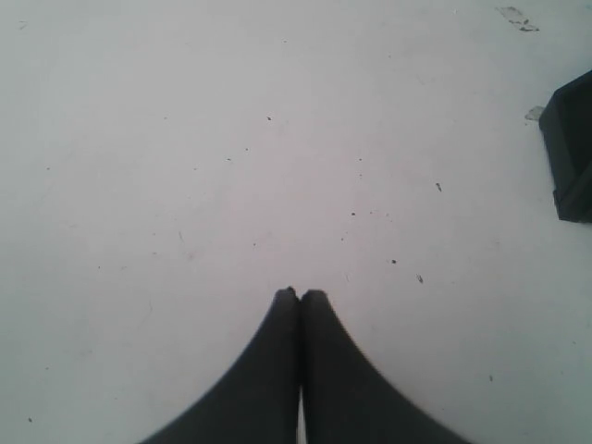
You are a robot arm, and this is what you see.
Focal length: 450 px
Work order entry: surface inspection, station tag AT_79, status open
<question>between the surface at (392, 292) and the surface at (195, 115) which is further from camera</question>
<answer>the surface at (195, 115)</answer>
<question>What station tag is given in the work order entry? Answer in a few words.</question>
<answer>AT_79</answer>
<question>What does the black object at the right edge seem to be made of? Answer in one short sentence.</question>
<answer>It looks like it is made of black plastic, though it could be painted metal.</answer>
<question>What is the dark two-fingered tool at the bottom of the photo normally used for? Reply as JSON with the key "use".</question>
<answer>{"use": "gripping and picking up objects"}</answer>
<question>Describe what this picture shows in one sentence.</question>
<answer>A dark pointed gripper reaches in from the bottom over a pale, speckled and scuffed surface, with part of a black object at the right edge.</answer>
